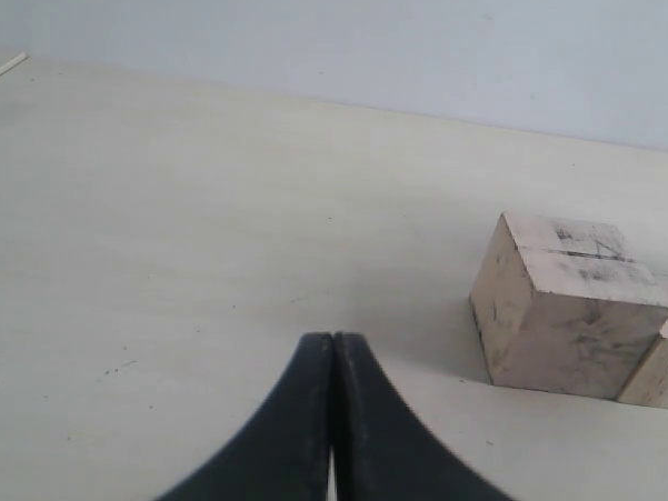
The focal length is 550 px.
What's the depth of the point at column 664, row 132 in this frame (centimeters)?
65.3 centimetres
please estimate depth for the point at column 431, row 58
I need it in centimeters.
62.1 centimetres
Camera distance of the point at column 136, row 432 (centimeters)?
28.9 centimetres
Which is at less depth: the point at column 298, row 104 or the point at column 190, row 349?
the point at column 190, row 349
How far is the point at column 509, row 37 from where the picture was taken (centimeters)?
60.2 centimetres
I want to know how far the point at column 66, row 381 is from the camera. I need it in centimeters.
30.9 centimetres
